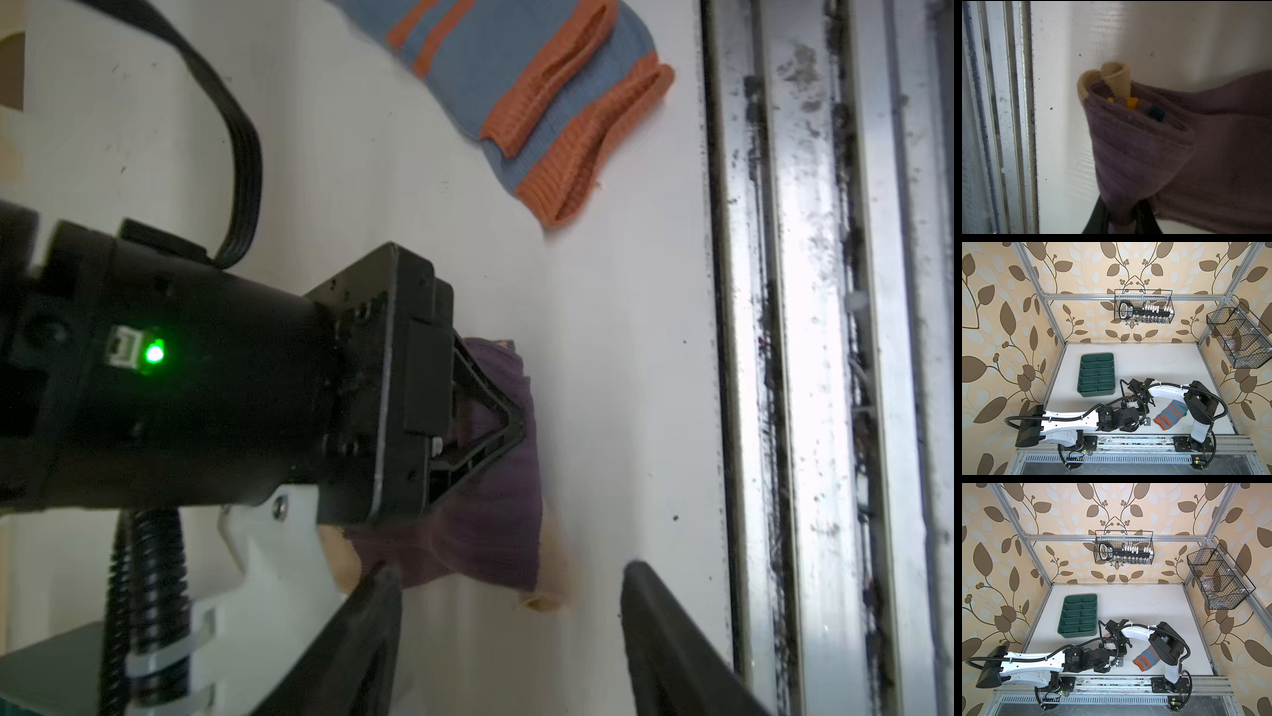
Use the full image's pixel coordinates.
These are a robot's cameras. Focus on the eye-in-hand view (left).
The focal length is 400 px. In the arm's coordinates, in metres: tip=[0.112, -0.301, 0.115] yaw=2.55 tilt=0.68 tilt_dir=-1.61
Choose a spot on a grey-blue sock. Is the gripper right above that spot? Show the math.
Grey-blue sock: pixel (499, 81)
Going straight down, the gripper lands at: (596, 492)
Gap right in the image: about -0.041 m
Gap up in the image: about 0.198 m
Image right, in the arm's axes = (cos(yaw), sin(yaw)) = (cos(2.55), sin(2.55)) = (-0.830, 0.558)
Image up, in the arm's axes = (-sin(yaw), cos(yaw)) = (-0.558, -0.830)
Move = gap right * image right + gap up * image up = -0.041 * (-0.830, 0.558) + 0.198 * (-0.558, -0.830) = (-0.076, -0.187) m
New position = tip + move = (0.112, -0.301) + (-0.076, -0.187) = (0.036, -0.488) m
Length of the move = sqrt((-0.076)^2 + (-0.187)^2) = 0.202 m
Lined up (within 0.02 m)? 0.202 >= 0.02, so no
